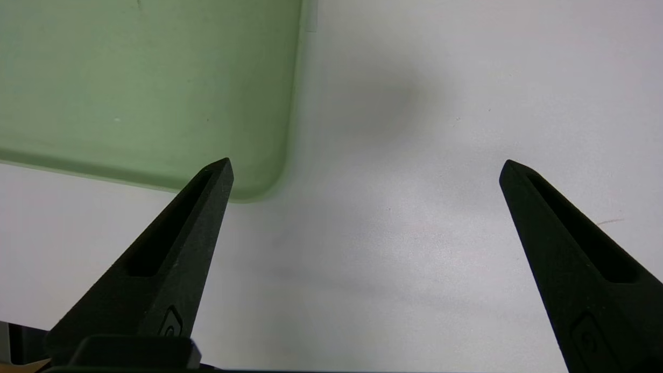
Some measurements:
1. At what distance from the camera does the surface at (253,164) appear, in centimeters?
About 23.3 cm.
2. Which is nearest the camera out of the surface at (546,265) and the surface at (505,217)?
The surface at (546,265).
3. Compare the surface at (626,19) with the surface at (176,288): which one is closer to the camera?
The surface at (176,288).
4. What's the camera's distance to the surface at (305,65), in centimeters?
About 21.7 cm.
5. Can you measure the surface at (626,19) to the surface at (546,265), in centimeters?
About 18.4 cm.
